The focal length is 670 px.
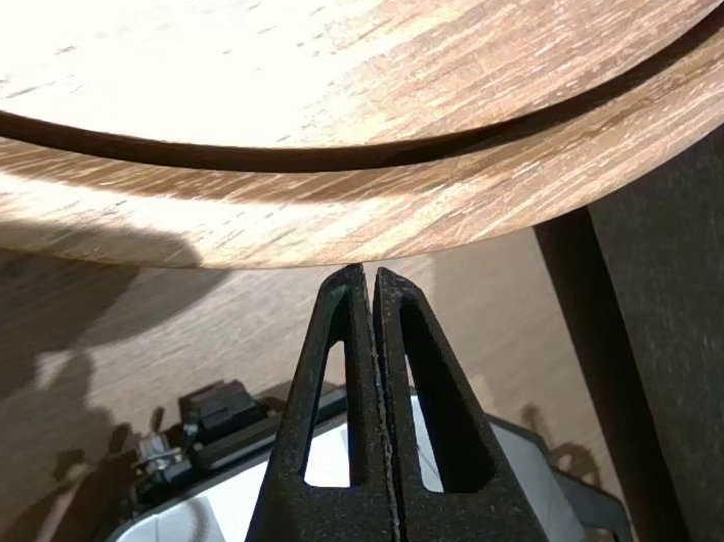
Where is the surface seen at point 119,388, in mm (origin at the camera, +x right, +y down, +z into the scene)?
(-261, 125, 685)

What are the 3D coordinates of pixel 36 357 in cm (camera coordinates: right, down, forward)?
(-33.6, 8.8, 65.2)

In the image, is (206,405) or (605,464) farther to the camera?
(605,464)

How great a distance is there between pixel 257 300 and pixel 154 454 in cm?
29.8

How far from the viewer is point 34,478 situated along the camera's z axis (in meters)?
0.65

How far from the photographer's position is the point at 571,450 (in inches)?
34.65

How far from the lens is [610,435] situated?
901 mm

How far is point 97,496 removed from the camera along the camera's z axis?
0.67m

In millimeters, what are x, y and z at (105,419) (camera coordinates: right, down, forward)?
(-274, 158, 677)

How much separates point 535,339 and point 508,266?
101 mm

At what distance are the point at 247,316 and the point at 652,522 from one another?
0.64 m

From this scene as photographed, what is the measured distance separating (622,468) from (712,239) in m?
0.43

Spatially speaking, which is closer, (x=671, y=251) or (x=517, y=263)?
(x=671, y=251)

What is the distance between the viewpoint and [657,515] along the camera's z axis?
929mm

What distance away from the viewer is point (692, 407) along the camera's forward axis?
70.9 cm

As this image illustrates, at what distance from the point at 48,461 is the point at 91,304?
0.557 feet

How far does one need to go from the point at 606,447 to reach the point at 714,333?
31.4 centimetres

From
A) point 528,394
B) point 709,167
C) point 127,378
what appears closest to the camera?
point 709,167

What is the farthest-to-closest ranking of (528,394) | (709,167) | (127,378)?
1. (528,394)
2. (127,378)
3. (709,167)

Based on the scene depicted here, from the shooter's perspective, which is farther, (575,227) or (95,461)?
(575,227)

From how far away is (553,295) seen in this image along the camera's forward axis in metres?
0.89

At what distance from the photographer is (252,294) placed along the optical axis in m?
0.76

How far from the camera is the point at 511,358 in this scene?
852 mm
